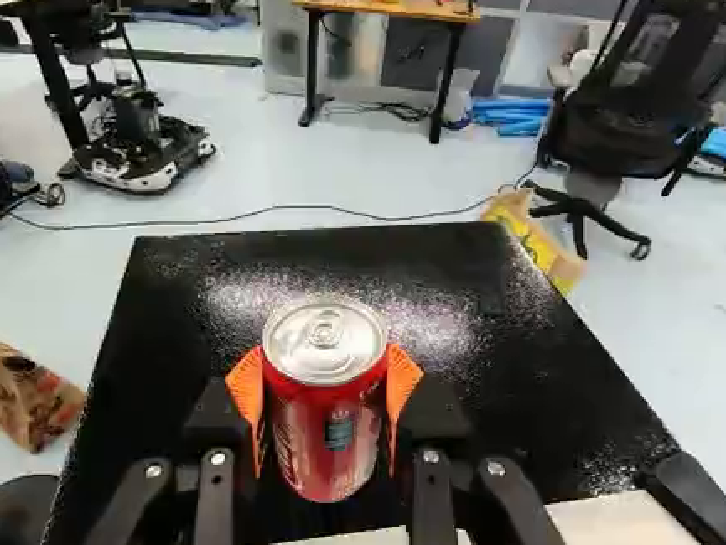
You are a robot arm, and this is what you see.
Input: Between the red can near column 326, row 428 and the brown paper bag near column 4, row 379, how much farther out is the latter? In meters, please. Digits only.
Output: 0.68
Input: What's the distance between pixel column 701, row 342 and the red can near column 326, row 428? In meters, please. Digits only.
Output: 1.91
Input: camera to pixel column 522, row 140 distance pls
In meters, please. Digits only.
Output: 2.93
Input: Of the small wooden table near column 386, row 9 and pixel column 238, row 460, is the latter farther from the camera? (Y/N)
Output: N
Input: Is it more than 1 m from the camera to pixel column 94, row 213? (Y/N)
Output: Y
